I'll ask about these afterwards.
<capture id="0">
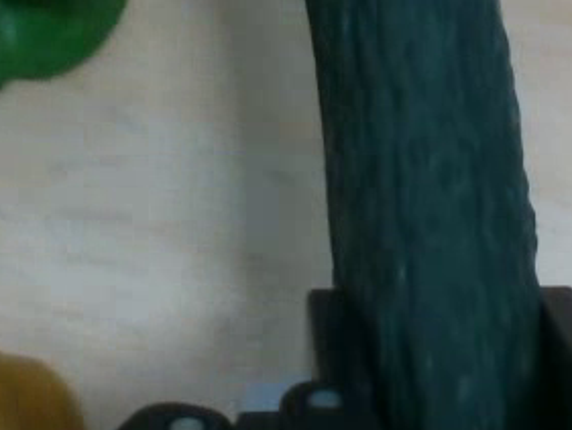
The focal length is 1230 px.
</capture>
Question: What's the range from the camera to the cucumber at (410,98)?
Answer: 18.0 cm

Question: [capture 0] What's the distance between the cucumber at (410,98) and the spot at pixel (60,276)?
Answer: 10.3 cm

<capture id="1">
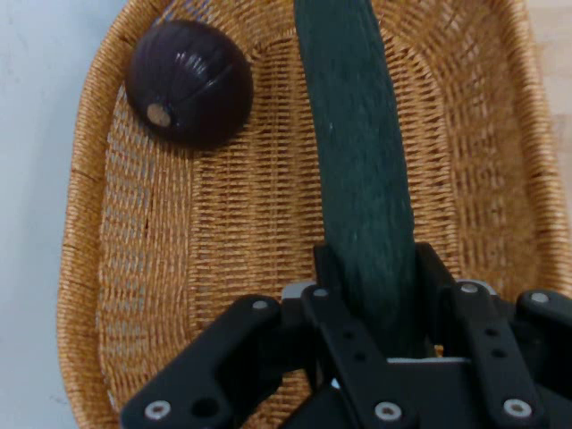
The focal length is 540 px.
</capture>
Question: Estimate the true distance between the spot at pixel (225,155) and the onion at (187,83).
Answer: 6.3 cm

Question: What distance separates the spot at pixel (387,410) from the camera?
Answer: 9.6 cm

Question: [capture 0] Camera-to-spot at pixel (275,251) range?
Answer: 25.9 cm

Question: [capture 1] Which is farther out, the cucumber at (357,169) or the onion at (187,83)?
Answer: the onion

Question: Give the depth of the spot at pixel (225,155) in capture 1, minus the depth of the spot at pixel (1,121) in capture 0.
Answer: 7.5 cm

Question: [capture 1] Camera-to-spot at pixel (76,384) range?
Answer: 25.8 cm

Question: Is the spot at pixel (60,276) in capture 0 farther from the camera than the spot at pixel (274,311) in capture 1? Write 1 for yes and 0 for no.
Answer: 1

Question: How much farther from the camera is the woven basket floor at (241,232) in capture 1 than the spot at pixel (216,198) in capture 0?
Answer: 6.3 cm

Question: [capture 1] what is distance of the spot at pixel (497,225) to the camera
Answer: 27.6 cm

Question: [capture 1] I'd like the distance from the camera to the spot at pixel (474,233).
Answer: 28.8 cm

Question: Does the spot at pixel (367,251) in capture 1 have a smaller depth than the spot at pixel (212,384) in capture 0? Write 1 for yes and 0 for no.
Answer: 1

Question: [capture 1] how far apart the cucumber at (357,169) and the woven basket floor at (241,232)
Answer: 16.0 cm

